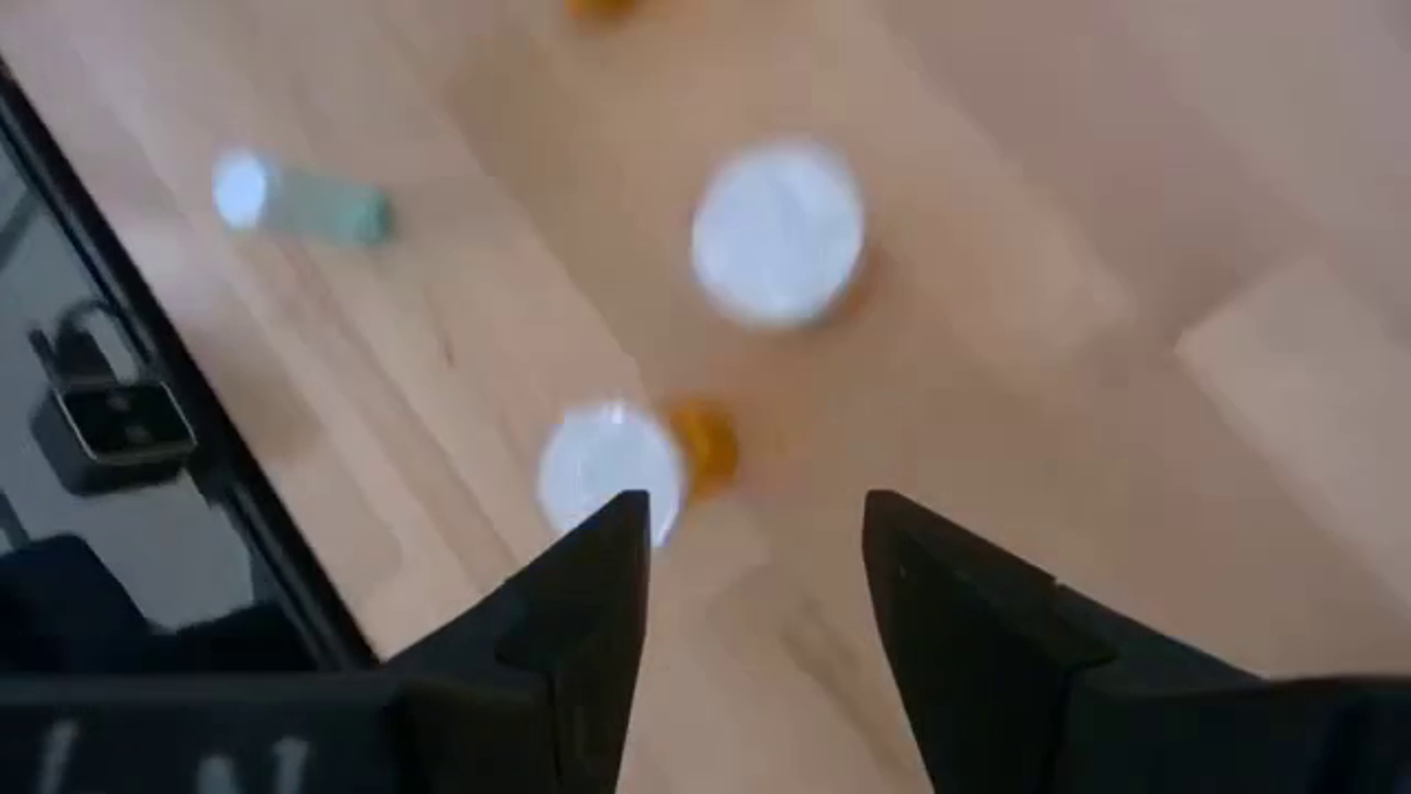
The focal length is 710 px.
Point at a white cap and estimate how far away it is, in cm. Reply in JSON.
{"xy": [777, 234], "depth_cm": 18.0}
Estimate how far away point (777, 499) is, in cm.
25.4
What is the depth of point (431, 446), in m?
0.30
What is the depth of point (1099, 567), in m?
0.22
